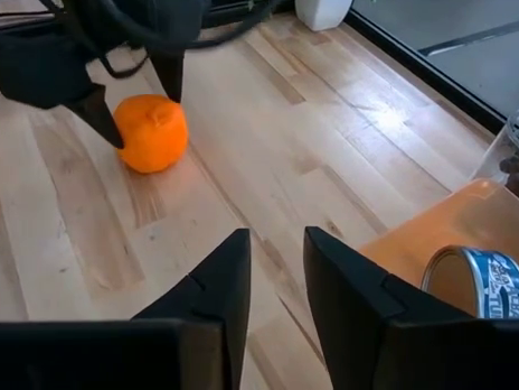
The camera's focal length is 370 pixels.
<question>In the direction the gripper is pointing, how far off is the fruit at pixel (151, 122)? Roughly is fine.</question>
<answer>0.23 metres</answer>
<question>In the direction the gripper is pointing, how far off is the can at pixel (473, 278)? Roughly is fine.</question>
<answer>0.10 metres</answer>
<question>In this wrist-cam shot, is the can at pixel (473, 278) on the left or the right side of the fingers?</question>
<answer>Right</answer>
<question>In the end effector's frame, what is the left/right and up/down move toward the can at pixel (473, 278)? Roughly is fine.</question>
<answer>Right: 0.13 metres; down: 0.08 metres</answer>
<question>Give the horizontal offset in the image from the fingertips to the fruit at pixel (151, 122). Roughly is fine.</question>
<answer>Left: 0.10 metres</answer>
